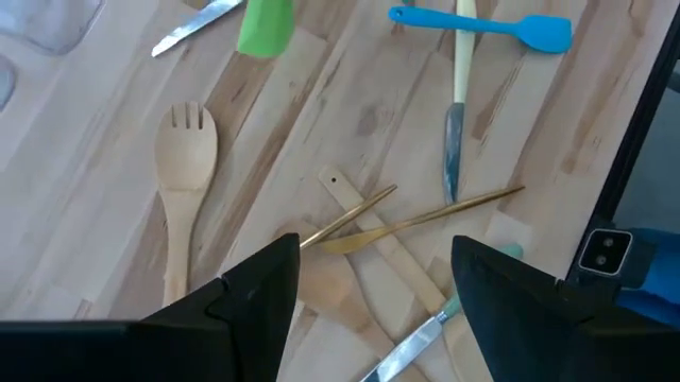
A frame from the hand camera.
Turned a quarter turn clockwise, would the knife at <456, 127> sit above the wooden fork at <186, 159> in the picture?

No

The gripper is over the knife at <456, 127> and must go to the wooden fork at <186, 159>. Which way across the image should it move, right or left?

Left

